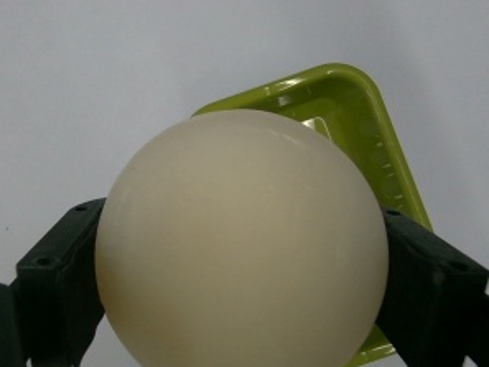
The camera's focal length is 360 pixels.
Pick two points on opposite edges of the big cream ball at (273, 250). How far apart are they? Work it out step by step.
True size ≈ 6.2 cm
Opposite edges: (96, 250), (386, 250)
Size in the image = 386 - 96 = 290 px
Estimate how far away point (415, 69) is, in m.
0.189
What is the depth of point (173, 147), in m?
0.074
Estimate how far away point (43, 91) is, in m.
0.201
